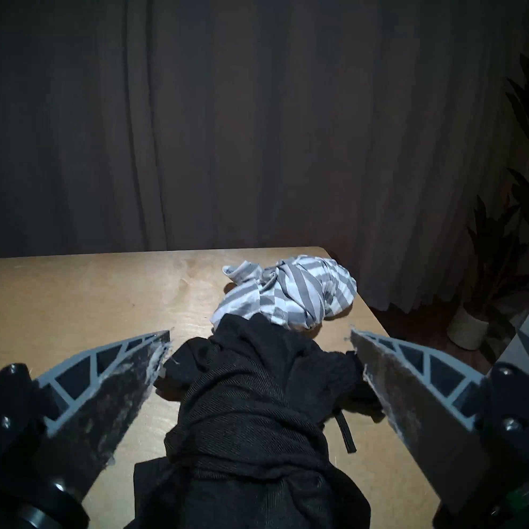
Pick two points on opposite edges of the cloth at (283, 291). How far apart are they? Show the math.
Physical span ≈ 21.2 cm
Edges: (229, 291), (356, 292)
Span in pixels = √((356 - 229)² + (292 - 291)²) = 127 px
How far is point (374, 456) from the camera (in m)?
0.246
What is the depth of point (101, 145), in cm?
83.9
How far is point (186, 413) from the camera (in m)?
0.208
